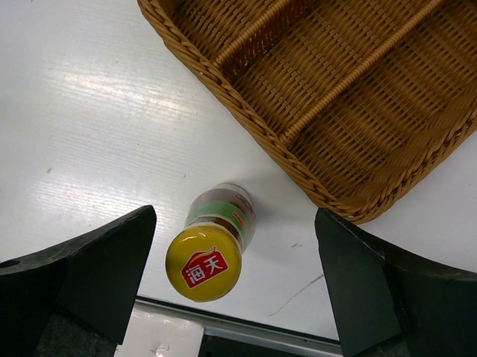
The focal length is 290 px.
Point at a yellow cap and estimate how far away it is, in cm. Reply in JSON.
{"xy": [204, 256], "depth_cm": 12.4}
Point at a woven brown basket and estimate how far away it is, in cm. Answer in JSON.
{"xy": [355, 91], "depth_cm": 30.0}
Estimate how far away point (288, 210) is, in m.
0.312
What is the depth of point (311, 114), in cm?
24.3
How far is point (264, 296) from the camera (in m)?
0.316
